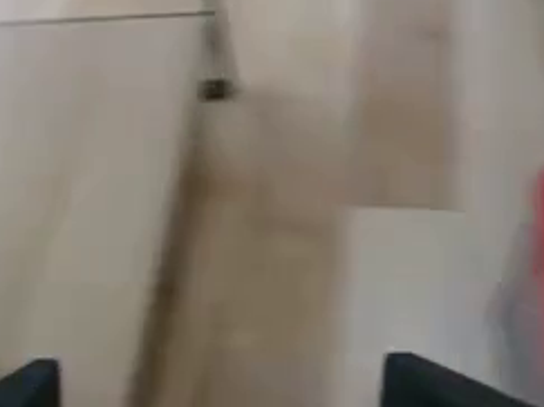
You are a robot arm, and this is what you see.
<question>How far off is the spot at pixel (x=137, y=352) from whoever took this picture (m)?</question>
<answer>Approximately 0.235 metres.</answer>
<question>I'd like the distance from the camera to the spot at pixel (x=466, y=27). I need it in m.</question>
<answer>That's 0.359 metres.</answer>
<question>Checking: how far is the spot at pixel (x=466, y=27) from the spot at pixel (x=240, y=59) (m)?</question>
<answer>Around 0.104 metres, point to point.</answer>
<question>In the actual world, the spot at pixel (x=137, y=352) is how far from the spot at pixel (x=392, y=238) (m)?</question>
<answer>The distance is about 0.118 metres.</answer>
<question>camera to the spot at pixel (x=392, y=238) longer than camera to the spot at pixel (x=126, y=392)?</question>
<answer>Yes</answer>
<question>Can you tell me which is farther away, the spot at pixel (x=240, y=59) or the spot at pixel (x=489, y=327)?</question>
<answer>The spot at pixel (x=240, y=59), by depth.</answer>
